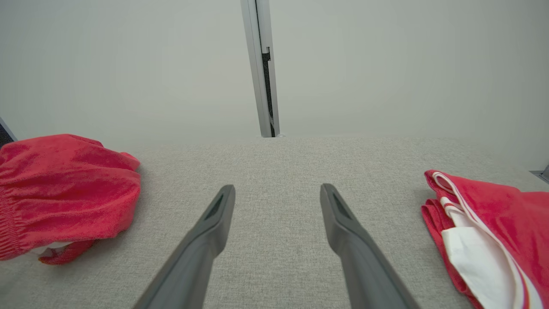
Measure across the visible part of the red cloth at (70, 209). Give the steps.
Actual size ≈ 12.7 cm
Edges: (70, 134), (70, 261)
Apparent size = 261 − 134 = 127 px
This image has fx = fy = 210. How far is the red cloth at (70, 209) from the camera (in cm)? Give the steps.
Distance = focal length × actual size ÷ apparent size = 210 × 12.7 ÷ 127 = 21.0 cm
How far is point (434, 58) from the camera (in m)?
0.559
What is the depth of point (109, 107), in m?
0.697
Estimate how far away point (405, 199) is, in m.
0.233
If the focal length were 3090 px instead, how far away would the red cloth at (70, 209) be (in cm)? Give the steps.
Distance = focal length × actual size ÷ apparent size = 3090 × 12.7 ÷ 127 = 309.0 cm
